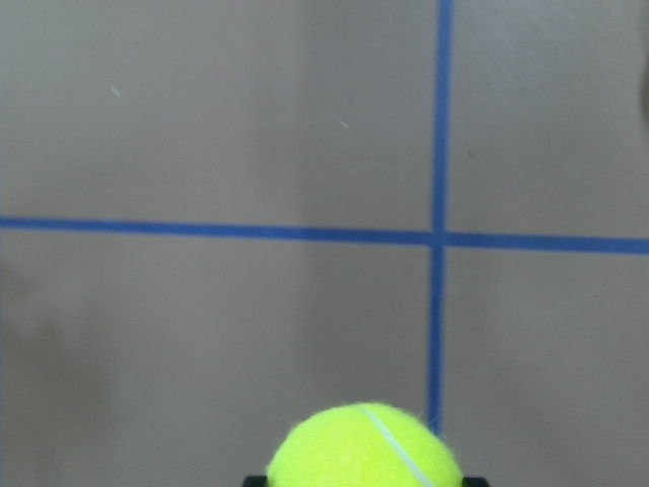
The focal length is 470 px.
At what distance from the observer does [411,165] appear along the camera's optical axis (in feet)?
1.158

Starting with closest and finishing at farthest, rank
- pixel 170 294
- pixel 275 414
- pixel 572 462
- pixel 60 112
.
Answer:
pixel 572 462 < pixel 275 414 < pixel 170 294 < pixel 60 112

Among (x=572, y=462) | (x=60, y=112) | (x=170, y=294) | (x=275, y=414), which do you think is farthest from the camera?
(x=60, y=112)

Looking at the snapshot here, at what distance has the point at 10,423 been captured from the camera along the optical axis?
463 mm

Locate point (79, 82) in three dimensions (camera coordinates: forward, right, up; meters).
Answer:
(0.436, -0.229, 0.149)

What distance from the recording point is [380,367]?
0.360 meters

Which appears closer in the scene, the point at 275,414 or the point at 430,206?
the point at 430,206

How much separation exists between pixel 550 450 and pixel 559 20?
0.301 m

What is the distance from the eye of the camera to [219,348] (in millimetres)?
398

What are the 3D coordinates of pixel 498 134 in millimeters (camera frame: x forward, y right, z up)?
(336, 125, 77)

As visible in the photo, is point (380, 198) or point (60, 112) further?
point (60, 112)

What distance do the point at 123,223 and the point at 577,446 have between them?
40.4 centimetres

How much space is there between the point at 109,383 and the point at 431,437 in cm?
37.2

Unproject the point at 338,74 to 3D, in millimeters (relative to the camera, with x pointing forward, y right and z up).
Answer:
(368, 11, 131)

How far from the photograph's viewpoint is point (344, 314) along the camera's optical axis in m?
0.368

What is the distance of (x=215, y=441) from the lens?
400 mm

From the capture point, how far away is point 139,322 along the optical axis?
0.420 meters

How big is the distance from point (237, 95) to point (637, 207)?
1.015 feet

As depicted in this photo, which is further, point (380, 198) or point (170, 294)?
point (170, 294)

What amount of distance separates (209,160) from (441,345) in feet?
0.793

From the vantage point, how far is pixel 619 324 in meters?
0.316

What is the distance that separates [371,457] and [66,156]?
0.427 meters

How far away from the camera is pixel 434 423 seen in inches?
13.77
